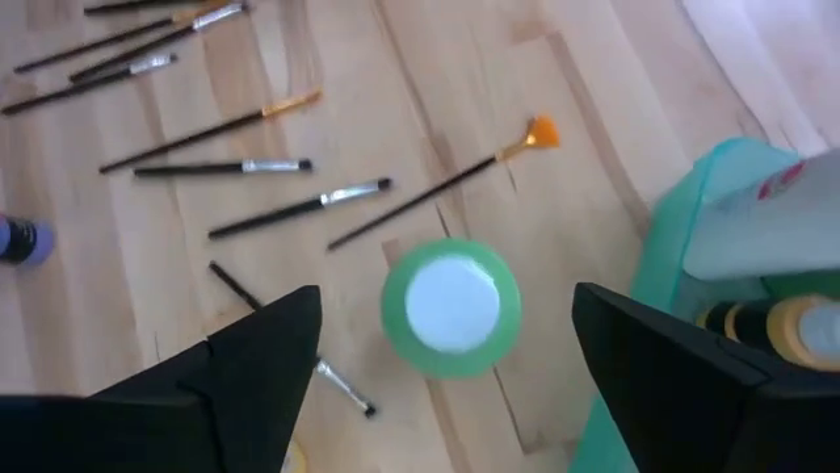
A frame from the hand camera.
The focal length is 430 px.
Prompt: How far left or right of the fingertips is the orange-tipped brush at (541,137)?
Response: Right: 75 millimetres

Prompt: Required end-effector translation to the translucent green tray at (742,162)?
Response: Right: 162 millimetres, up: 12 millimetres and forward: 128 millimetres

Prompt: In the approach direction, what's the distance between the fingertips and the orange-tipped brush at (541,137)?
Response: 207 millimetres

